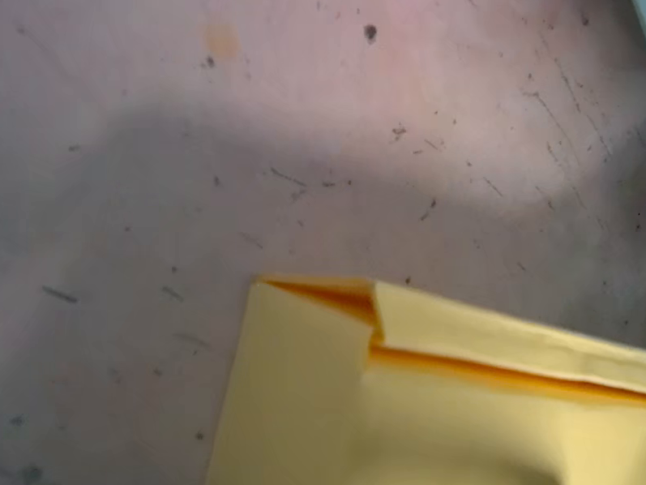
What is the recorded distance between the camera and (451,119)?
126mm

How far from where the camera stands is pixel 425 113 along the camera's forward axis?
0.400 ft

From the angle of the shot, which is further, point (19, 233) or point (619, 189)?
point (619, 189)

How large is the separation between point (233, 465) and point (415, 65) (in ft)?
0.274

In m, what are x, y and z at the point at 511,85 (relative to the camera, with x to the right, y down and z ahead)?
(0.049, -0.037, 0.135)

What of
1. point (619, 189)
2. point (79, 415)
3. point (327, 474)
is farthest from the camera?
point (619, 189)

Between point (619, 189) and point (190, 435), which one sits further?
point (619, 189)

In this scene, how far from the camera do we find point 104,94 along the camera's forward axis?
0.090 metres

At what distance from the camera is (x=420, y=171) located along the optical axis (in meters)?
0.123

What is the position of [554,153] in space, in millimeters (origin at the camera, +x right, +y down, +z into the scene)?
(65, -23, 146)

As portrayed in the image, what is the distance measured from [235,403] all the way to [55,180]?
1.83 inches

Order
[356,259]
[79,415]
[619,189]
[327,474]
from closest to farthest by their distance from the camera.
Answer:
[327,474] → [79,415] → [356,259] → [619,189]

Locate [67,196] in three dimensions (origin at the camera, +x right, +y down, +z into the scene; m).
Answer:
(-0.040, -0.007, 0.090)

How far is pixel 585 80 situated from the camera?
0.491 feet

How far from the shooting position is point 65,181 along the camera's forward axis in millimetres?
89

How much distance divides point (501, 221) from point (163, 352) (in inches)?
3.41

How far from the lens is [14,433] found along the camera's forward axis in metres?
0.090

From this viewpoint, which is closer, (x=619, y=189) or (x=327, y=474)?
(x=327, y=474)

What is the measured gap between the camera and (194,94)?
0.318 ft

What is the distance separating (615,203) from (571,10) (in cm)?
5.8

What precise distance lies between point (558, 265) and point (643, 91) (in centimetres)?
6.4

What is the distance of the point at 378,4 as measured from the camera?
0.113 m

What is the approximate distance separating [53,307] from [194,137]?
0.111ft
